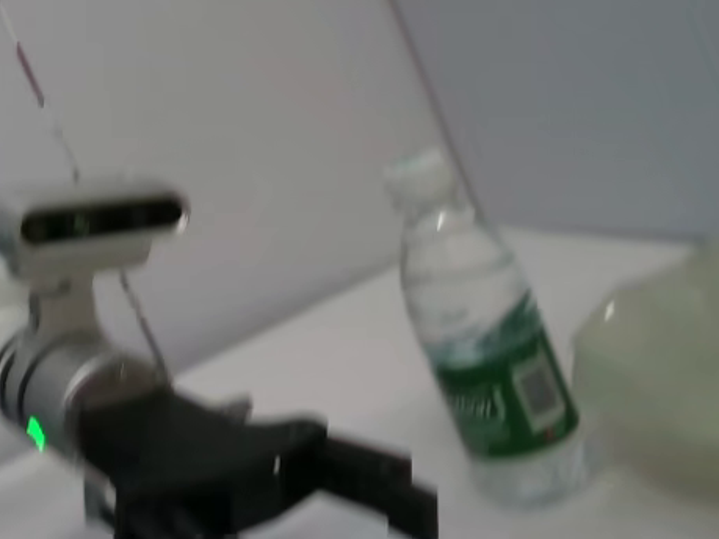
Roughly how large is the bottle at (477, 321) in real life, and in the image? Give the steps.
Physical span ≈ 17.5 cm
Endpoints: (413, 159), (549, 501)
Apparent span = √((549 - 413)² + (501 - 159)²) = 368 px
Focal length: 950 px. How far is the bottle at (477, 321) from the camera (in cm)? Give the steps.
Distance from the camera = focal length × physical span / apparent span = 950 × 17.5 / 368 = 45.2 cm
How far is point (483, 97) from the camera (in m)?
0.867
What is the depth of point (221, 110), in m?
0.903
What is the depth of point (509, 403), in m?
0.443
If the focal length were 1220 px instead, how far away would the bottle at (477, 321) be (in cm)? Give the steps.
Distance from the camera = focal length × physical span / apparent span = 1220 × 17.5 / 368 = 58.0 cm
